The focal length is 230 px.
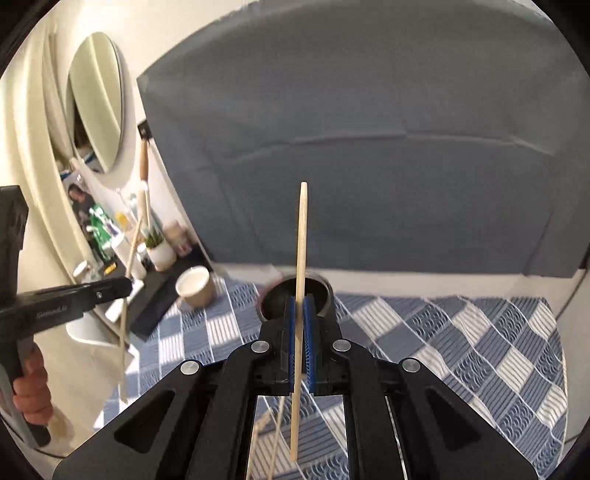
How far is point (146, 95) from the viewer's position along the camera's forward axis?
399 millimetres

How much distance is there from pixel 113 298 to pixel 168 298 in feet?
1.590

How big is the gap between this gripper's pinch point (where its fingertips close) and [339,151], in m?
0.318

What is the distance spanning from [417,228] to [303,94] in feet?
1.068

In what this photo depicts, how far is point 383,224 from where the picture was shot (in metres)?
0.423

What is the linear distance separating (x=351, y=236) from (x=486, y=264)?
336 mm

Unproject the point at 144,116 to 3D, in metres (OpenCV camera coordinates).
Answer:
(-0.410, -0.353, 0.446)

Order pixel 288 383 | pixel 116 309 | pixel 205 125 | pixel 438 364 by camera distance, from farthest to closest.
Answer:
pixel 116 309
pixel 205 125
pixel 438 364
pixel 288 383

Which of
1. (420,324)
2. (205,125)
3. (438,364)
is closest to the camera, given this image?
(438,364)

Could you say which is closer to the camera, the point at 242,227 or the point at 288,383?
the point at 288,383

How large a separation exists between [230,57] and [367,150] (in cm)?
31.3

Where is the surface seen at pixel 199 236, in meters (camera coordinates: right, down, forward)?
(-0.294, -0.028, 0.663)

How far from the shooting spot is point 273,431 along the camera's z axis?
0.278 metres

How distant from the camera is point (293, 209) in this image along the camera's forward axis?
476mm

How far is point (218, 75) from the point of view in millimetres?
334

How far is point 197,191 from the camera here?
54.6cm

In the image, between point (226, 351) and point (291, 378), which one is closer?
point (291, 378)

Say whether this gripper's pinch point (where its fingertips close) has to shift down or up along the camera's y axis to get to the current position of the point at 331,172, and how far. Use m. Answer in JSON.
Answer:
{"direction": "up", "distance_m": 0.169}

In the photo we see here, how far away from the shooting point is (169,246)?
0.615 metres

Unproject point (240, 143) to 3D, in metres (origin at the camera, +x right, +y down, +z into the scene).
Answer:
(-0.108, -0.206, 0.417)

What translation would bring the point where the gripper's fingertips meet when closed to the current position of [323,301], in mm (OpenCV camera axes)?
(40, 44, 189)

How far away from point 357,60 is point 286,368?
1.285ft

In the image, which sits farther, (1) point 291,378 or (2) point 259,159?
(2) point 259,159

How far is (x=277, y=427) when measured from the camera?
0.281 meters

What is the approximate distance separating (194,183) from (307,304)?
20.91 inches

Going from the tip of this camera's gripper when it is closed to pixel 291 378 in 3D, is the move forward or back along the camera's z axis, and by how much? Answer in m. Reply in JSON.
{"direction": "back", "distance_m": 0.061}

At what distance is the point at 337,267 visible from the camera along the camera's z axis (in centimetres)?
53.9
